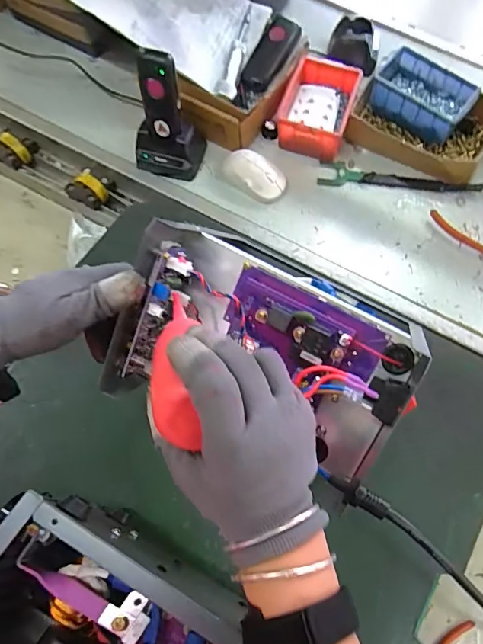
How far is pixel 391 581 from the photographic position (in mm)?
425

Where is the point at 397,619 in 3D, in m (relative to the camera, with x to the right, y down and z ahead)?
(0.163, 0.315, 0.400)

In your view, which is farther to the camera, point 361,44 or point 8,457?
point 361,44

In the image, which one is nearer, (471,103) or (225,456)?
(225,456)

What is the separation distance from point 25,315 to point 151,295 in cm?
8.7

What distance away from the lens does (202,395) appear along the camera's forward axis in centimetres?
21.2

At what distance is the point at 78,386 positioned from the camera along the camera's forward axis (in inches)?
22.51

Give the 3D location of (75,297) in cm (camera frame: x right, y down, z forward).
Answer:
(-11.6, -1.4, 34.5)

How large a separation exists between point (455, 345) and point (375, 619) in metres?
0.345

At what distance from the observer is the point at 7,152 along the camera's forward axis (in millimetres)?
763

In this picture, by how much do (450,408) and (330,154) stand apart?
1.366 ft

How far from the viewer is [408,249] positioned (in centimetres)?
61.2

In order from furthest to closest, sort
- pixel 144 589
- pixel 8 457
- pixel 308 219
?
pixel 308 219
pixel 8 457
pixel 144 589

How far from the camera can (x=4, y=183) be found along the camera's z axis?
2.644 feet

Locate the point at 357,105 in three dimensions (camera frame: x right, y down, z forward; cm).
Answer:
(18.5, -32.4, 70.2)

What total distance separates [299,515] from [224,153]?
0.580 m

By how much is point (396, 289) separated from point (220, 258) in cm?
27.0

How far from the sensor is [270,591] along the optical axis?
0.219m

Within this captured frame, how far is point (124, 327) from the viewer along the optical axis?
0.381 metres

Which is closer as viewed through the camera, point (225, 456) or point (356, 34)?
point (225, 456)

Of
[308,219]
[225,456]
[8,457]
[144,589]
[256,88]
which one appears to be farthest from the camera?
[256,88]

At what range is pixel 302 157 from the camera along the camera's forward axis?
0.701m

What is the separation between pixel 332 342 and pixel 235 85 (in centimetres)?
51.9
